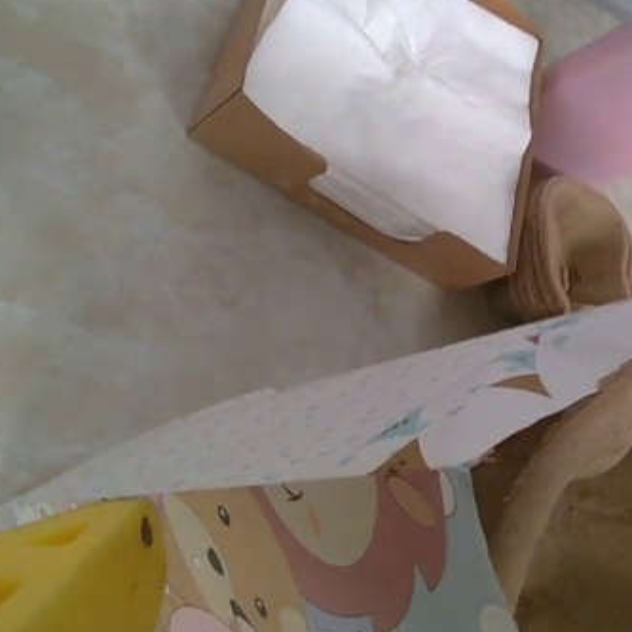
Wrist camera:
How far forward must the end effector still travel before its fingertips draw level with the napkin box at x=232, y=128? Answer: roughly 31.3 centimeters
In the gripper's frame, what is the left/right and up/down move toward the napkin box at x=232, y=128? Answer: 9.0 centimeters left, then 3.5 centimeters down
